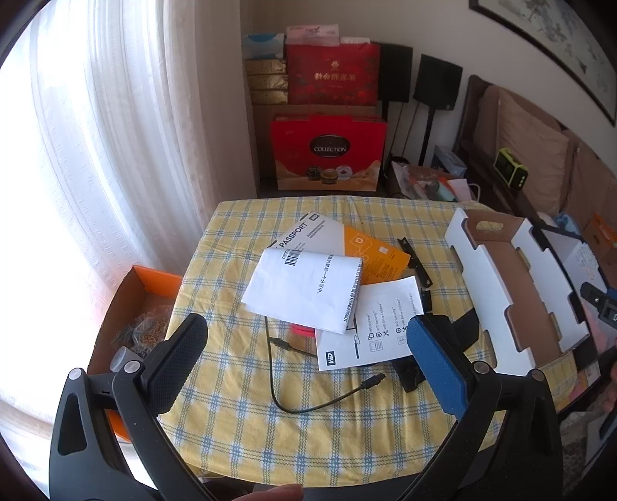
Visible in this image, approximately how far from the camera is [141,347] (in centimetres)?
31.8

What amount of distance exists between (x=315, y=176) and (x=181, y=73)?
0.516m

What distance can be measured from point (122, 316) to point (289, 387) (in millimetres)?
351

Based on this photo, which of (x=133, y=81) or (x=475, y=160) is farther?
(x=475, y=160)

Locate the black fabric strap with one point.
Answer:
(458, 331)

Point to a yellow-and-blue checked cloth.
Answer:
[231, 404]

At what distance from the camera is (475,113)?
0.791 metres

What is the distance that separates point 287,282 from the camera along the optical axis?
0.232 m

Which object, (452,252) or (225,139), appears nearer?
(452,252)

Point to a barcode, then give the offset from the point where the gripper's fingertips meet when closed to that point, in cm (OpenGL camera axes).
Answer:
(292, 258), offset (-1.4, 2.5, -11.3)

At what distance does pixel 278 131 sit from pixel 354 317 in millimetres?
566

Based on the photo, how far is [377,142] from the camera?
24.76 inches

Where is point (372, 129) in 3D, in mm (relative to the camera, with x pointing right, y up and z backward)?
(189, 338, -600)

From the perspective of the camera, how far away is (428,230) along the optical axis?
35.7cm

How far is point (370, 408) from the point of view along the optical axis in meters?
0.181

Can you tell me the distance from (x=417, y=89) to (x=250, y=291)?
1.017m

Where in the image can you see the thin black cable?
(308, 408)

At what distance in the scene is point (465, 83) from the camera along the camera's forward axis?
747 millimetres

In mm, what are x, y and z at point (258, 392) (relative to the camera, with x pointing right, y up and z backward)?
(-45, -139, -196)

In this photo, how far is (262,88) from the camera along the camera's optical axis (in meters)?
0.606

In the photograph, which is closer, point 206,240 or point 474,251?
point 474,251

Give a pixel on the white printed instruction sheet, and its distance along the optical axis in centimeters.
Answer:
[370, 328], 20.4 centimeters
